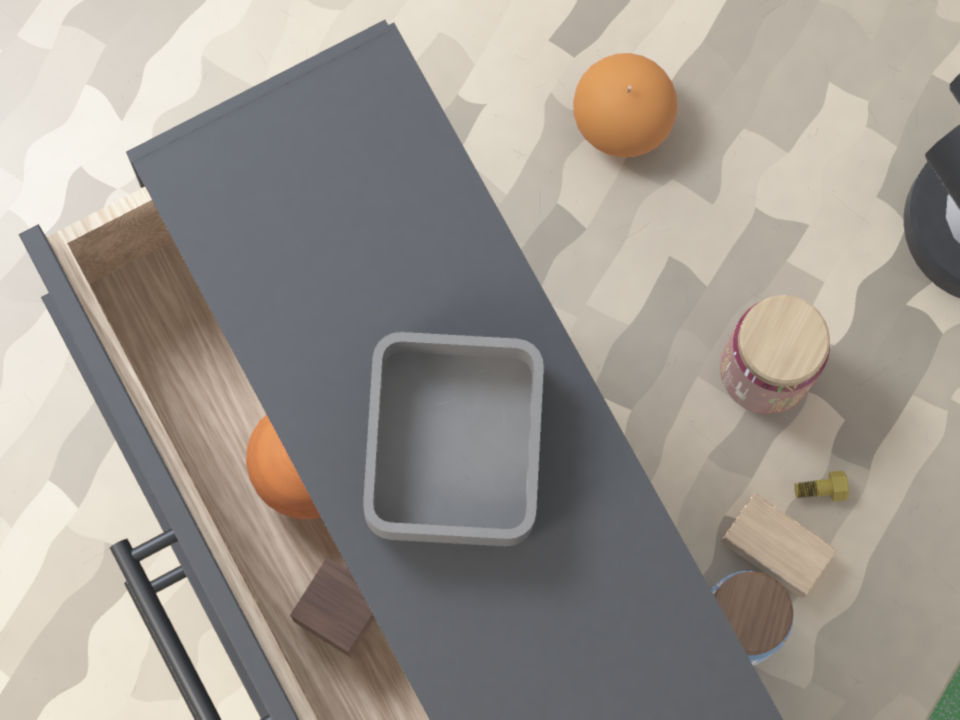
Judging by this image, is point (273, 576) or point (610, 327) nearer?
point (273, 576)

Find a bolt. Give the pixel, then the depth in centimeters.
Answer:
(825, 487), 189.8 centimeters

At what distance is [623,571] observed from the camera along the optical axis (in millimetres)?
1358

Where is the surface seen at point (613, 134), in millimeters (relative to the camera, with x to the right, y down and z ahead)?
(95, -160, 1903)

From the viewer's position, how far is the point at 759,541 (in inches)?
74.07

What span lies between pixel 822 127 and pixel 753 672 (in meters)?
0.707

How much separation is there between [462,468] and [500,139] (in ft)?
2.081

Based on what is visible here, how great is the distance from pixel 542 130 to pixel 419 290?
59.7 centimetres

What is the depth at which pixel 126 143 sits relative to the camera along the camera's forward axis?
6.412 ft

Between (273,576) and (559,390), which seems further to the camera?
(273,576)

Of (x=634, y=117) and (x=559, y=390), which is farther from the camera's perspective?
(x=634, y=117)

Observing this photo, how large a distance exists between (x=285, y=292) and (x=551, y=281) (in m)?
0.577

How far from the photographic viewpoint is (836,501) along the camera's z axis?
1912 millimetres

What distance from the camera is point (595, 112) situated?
190.2 centimetres

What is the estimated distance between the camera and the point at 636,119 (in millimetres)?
1897

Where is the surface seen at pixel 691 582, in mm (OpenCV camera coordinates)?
(107, 113, 1358)

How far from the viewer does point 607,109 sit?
189.8 centimetres

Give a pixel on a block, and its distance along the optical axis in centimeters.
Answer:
(778, 545), 188.1 centimeters

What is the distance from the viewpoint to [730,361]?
1.861 meters
